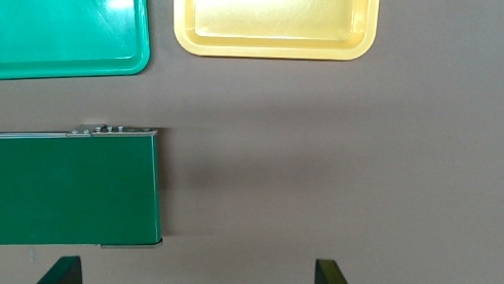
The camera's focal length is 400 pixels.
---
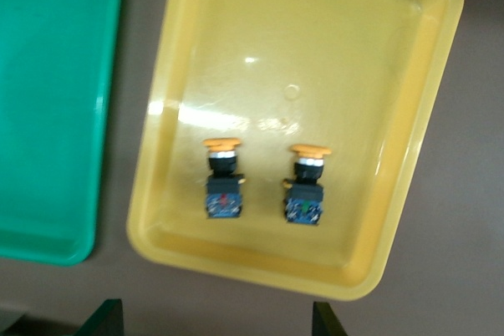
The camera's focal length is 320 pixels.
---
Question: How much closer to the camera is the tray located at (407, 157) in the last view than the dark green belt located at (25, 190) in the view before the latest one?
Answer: 19.9 cm

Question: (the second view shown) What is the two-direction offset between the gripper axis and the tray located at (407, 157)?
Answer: 17.6 cm to the right, then 7.5 cm up

